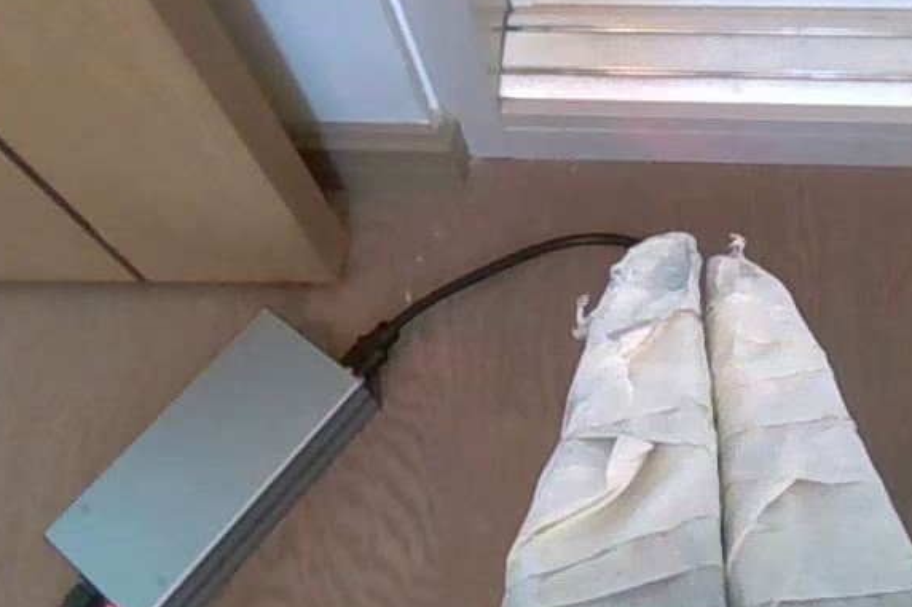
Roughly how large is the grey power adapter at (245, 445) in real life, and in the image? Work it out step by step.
Actual size ≈ 21.6 cm
Edges: (101, 593), (329, 359)
Apparent size = √((329 - 101)² + (593 - 359)²) = 327 px
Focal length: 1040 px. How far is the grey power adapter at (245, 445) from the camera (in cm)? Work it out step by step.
Distance = focal length · actual size / apparent size = 1040 · 21.6 / 327 = 68.7 cm
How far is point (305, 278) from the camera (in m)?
0.808
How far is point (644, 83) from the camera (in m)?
0.812
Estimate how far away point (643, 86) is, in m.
0.811
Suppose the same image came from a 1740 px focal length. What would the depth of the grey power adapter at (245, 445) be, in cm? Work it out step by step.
Distance = focal length · actual size / apparent size = 1740 · 21.6 / 327 = 114.9 cm
